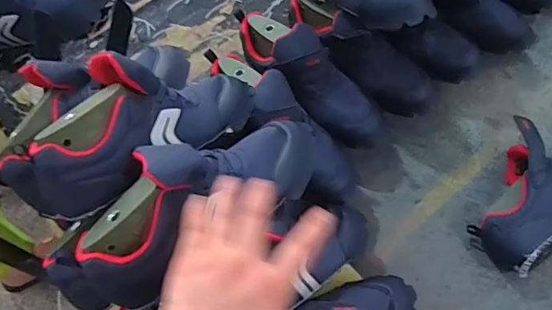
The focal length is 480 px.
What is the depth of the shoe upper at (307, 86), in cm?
66.9
